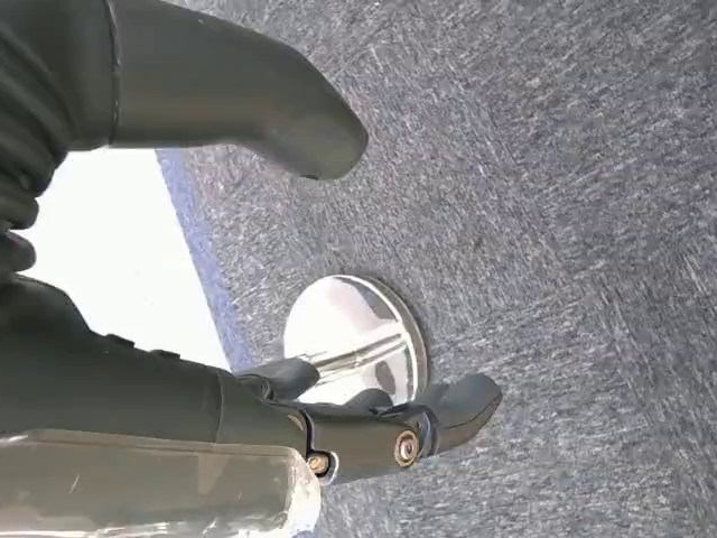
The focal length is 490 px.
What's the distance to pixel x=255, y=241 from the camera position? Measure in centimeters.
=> Approximately 105.2 cm
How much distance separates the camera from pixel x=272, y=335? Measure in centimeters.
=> Approximately 105.8 cm
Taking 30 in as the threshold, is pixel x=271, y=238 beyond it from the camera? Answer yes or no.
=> Yes
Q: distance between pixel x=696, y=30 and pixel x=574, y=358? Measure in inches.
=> Approximately 16.7 in
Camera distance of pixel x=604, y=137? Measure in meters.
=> Approximately 0.611 m
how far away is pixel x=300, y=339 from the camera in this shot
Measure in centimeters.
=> Approximately 94.6 cm
